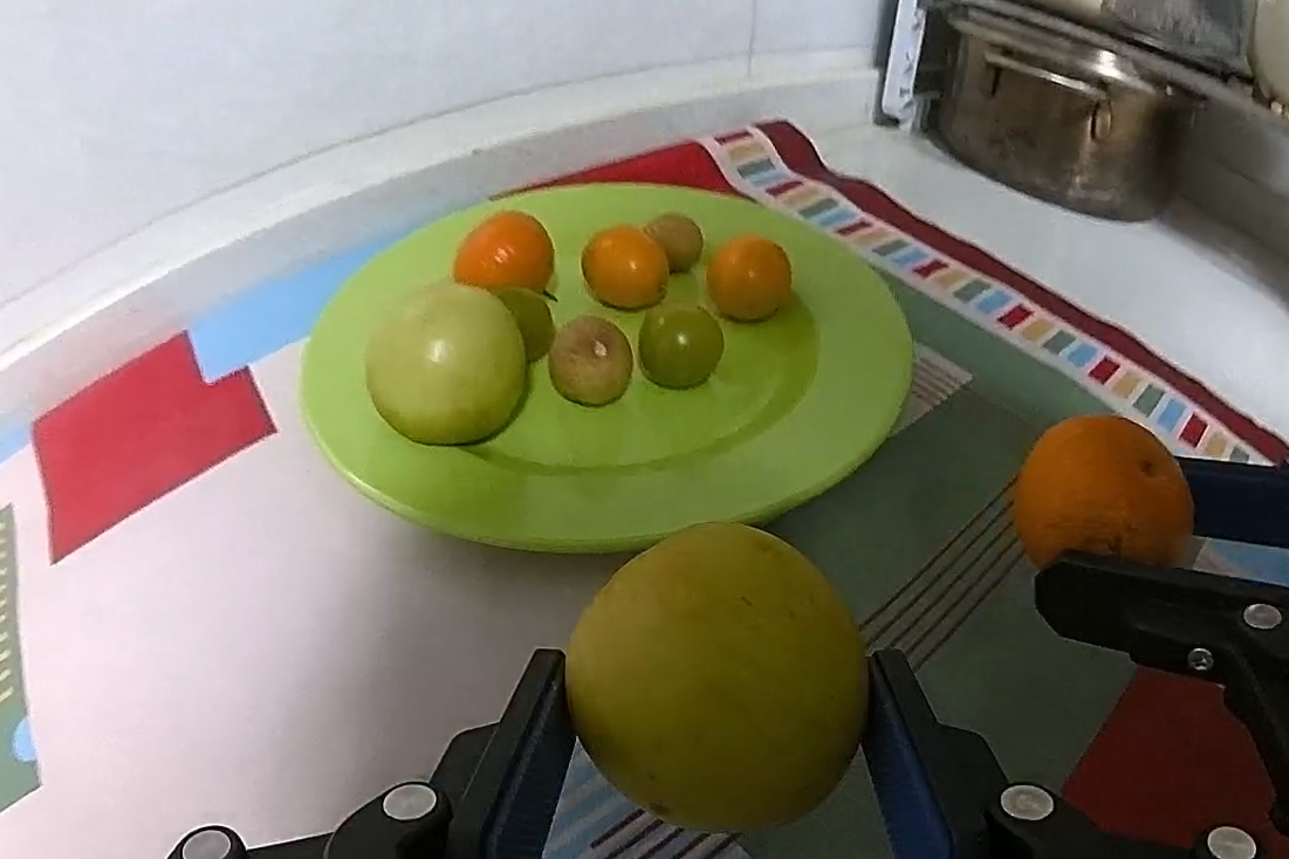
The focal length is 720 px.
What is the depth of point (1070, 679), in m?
0.178
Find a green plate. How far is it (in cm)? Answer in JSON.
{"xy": [806, 392], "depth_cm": 23.9}
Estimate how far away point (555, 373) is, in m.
0.226
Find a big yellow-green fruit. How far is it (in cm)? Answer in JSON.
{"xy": [714, 667], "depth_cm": 9.6}
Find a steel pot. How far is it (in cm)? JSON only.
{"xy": [1060, 117], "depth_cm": 37.9}
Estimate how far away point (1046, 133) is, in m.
0.392
